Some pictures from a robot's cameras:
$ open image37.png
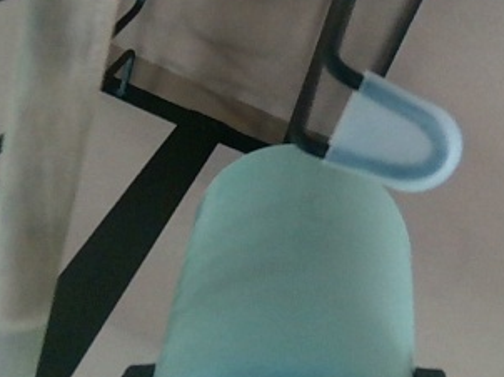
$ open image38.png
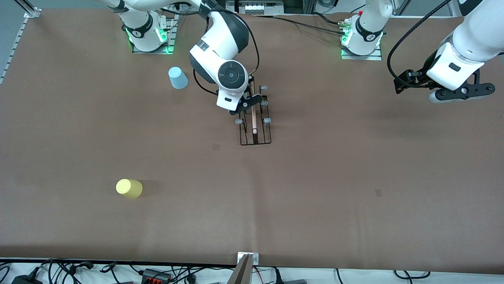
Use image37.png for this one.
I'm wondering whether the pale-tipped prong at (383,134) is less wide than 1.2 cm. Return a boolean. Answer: false
